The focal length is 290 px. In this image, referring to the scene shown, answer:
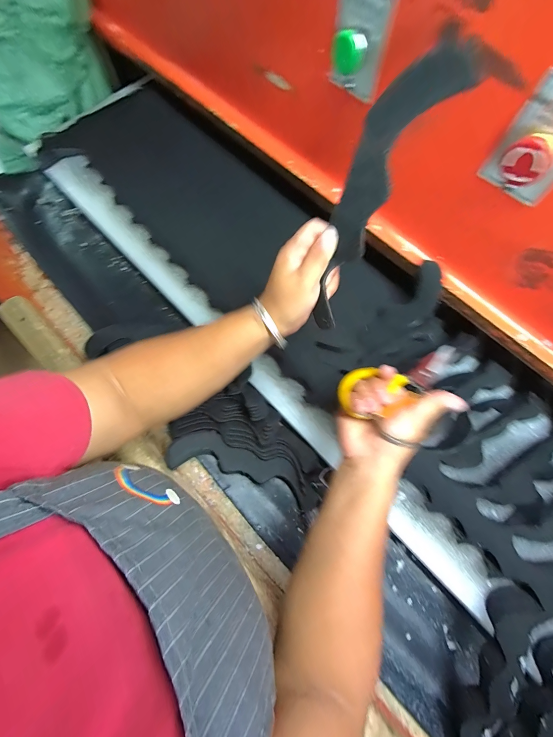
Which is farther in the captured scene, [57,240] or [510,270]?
[57,240]

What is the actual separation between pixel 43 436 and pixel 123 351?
0.397 feet

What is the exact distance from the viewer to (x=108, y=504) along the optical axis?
0.212 metres

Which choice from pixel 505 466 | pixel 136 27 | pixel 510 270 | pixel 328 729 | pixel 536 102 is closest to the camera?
pixel 328 729

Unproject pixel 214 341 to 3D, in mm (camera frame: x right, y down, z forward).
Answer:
(-69, -31, 323)

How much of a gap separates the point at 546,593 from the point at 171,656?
1.497 feet

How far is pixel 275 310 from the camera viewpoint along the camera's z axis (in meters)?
0.314

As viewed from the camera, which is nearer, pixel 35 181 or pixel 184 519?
pixel 184 519

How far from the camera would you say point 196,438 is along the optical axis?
1.429 feet

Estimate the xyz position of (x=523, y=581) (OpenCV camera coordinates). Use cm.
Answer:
(31.0, 26.8, 36.6)

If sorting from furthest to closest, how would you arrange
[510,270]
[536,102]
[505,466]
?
[505,466]
[510,270]
[536,102]

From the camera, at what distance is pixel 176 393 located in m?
0.324

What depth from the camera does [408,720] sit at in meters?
0.356

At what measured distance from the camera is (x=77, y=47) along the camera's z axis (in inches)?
21.72

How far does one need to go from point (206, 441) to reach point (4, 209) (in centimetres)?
61.4

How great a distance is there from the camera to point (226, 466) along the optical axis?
0.431 metres

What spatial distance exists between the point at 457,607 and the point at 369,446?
0.980ft

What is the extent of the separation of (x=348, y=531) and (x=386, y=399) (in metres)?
0.141

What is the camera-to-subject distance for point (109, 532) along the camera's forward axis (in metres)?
0.186

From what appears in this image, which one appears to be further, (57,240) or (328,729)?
(57,240)

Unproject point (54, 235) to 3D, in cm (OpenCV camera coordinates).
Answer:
(-44.2, -26.5, 57.8)

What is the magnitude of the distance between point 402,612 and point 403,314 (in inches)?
16.85

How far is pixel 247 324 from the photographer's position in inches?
12.83
